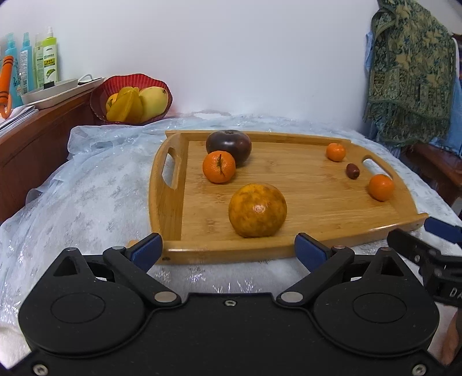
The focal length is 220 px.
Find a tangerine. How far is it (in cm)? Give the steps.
Pixel: (219, 167)
Endpoints: (219, 150), (219, 184)
Apparent size = 184 − 150 = 34 px
Real size ≈ 4.2 cm
Depth = focal length × real size / apparent size = 220 × 4.2 / 34 = 27.2 cm
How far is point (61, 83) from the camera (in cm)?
37.2
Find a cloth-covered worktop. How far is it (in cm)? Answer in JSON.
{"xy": [87, 197], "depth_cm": 25.0}
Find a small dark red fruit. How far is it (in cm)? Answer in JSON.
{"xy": [352, 171], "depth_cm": 30.4}
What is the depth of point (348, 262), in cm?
8.0
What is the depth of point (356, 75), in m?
0.630
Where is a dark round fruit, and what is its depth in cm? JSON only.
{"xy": [229, 145], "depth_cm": 28.4}
